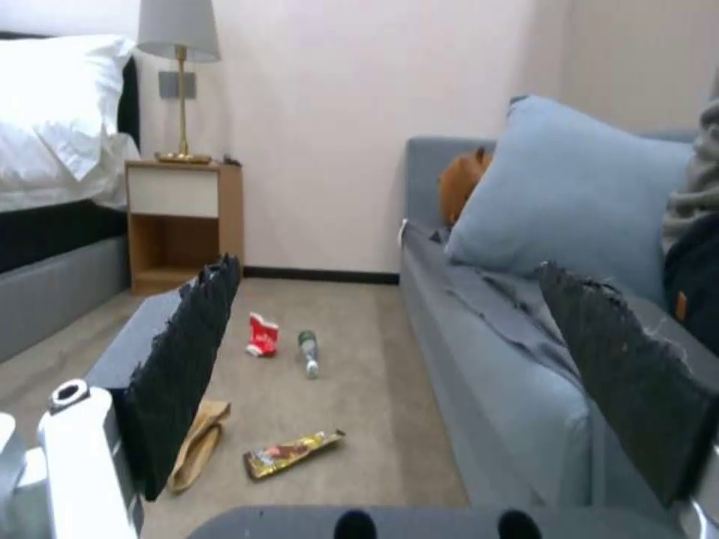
Operator: ok so the spot at pixel [258, 498] and the spot at pixel [34, 61], which one is further away from the camera in this shot
Answer in JSON.
Robot: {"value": "spot at pixel [34, 61]"}
Operator: How far does the spot at pixel [453, 488] lie from the point of view of this shot, in cm? Answer in JSON.
Robot: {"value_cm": 74.1}
Operator: What distance separates the spot at pixel [82, 435] from the camera, in cm? Answer in JSON.
Robot: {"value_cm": 6.1}
